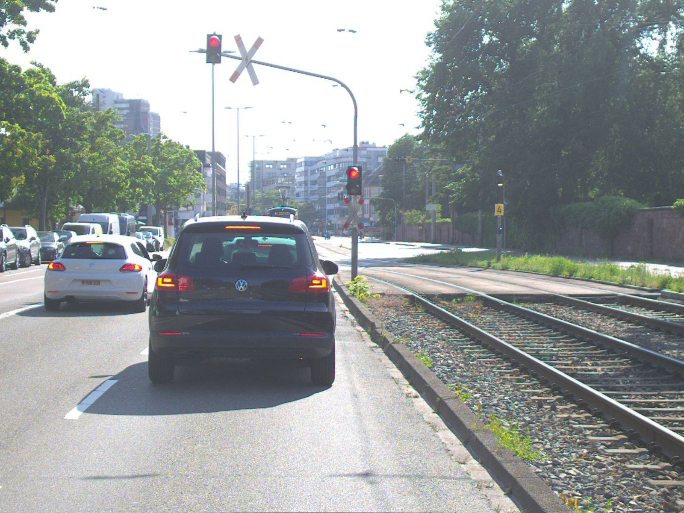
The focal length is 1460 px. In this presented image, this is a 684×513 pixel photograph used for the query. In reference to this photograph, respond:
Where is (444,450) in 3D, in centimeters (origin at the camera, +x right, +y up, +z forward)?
(71, -135, 1022)

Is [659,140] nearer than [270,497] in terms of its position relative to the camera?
No

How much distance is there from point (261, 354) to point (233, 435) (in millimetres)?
2986

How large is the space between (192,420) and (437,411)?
2310 millimetres

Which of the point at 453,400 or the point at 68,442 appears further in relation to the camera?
the point at 453,400

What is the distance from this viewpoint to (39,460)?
940 centimetres

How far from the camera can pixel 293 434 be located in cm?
1078

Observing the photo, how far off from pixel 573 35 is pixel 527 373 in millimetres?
64149

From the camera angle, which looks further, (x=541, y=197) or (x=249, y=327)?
(x=541, y=197)

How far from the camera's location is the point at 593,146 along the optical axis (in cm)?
7344

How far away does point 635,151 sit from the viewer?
245 feet

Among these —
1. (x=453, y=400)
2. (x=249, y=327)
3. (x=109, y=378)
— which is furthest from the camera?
(x=109, y=378)

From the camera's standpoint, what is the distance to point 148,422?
11.4 metres

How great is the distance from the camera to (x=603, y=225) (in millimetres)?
67003

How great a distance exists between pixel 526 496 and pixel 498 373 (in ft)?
24.7

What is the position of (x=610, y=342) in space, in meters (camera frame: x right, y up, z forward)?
(3.57, -1.14, 19.55)

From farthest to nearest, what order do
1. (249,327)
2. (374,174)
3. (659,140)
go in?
1. (659,140)
2. (374,174)
3. (249,327)

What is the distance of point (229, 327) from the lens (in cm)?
1347

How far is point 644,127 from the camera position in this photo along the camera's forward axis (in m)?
73.2

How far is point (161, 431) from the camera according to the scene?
10824 mm

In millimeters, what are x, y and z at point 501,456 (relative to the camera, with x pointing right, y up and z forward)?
(1036, -1295, 9569)

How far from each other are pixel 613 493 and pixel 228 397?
17.0ft

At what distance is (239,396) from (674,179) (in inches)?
2643
